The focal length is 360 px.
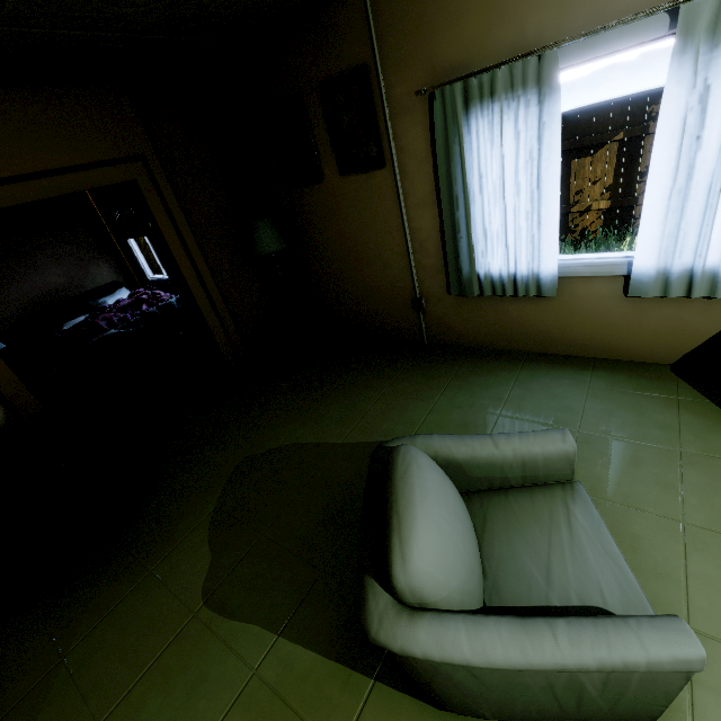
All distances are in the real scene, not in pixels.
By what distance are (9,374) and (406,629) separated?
3173 mm

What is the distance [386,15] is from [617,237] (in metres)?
5.76

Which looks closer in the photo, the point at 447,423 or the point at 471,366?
the point at 447,423

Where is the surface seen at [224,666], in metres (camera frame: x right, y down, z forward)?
(-0.63, 1.42, 1.68)

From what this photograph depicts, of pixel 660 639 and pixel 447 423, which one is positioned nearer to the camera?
pixel 660 639

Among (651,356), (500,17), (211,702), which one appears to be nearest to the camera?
(211,702)

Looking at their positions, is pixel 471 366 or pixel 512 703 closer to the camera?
pixel 512 703

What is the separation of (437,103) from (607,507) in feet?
9.05

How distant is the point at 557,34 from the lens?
6.79ft

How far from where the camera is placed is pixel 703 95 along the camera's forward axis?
1.86 m

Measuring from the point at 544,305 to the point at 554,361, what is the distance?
47 cm

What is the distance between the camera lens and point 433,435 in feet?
5.24

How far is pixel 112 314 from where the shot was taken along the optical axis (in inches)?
210

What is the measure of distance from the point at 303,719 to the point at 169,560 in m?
1.26

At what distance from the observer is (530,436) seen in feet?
4.99

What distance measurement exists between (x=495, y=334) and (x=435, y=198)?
1299 mm

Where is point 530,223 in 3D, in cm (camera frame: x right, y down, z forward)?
(123, -99, 261)

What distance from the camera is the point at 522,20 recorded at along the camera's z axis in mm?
2119

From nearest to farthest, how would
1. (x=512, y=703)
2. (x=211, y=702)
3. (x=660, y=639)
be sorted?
(x=660, y=639), (x=512, y=703), (x=211, y=702)

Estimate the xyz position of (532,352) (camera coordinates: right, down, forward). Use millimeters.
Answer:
(1526, -75, 3201)

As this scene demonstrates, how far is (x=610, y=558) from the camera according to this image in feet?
4.09

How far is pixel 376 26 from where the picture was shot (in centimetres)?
253

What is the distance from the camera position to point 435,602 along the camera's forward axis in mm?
1032
